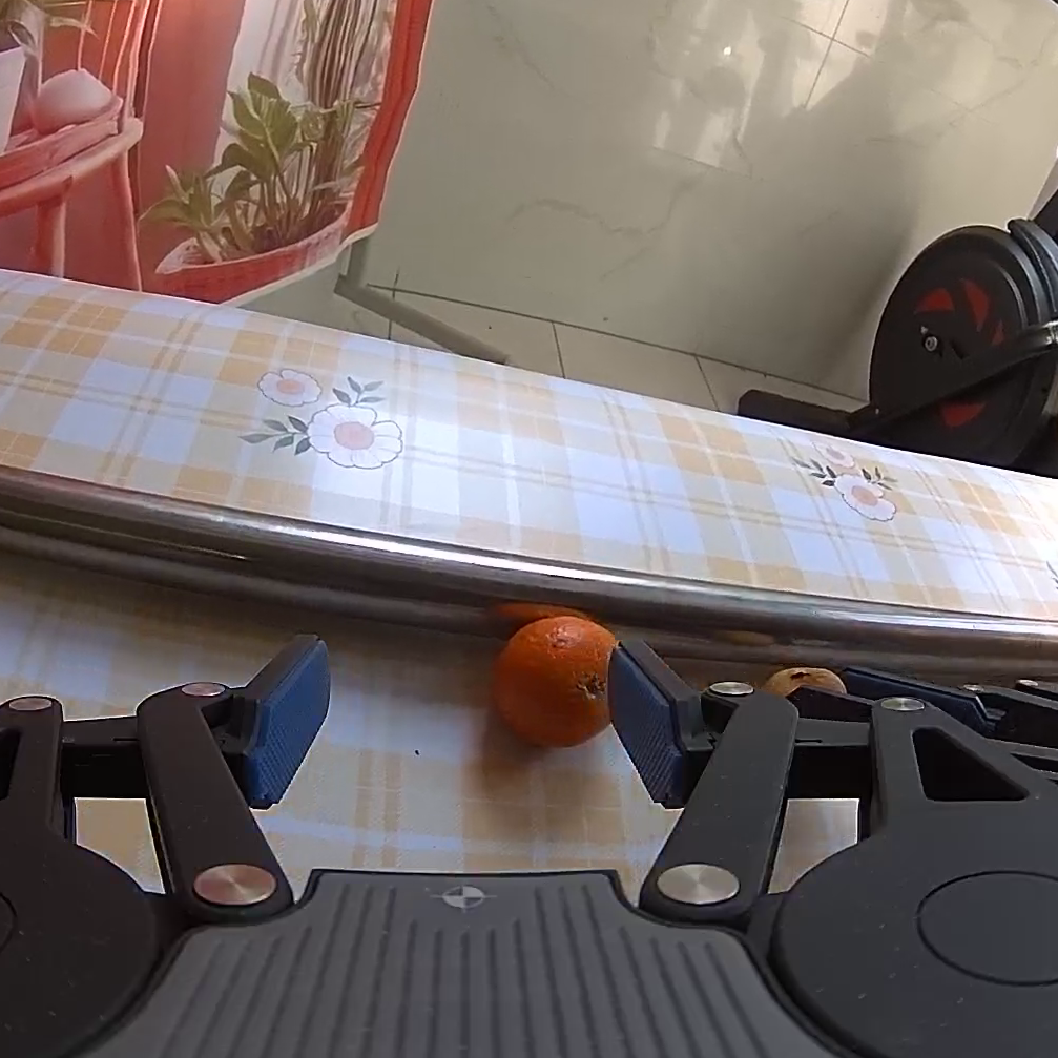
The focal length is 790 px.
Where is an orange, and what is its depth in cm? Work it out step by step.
Location: (553, 665)
Endpoints: (546, 745), (558, 616)
Size in the image = √((558 - 546)² + (745 - 616)²) = 130 px
Actual size ≈ 3.7 cm
Distance = focal length · actual size / size in the image = 790 · 3.7 / 130 = 22.5 cm
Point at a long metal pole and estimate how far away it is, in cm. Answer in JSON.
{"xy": [144, 537], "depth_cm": 22.1}
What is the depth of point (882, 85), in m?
1.135
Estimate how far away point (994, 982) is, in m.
0.039
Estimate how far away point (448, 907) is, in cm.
5.4
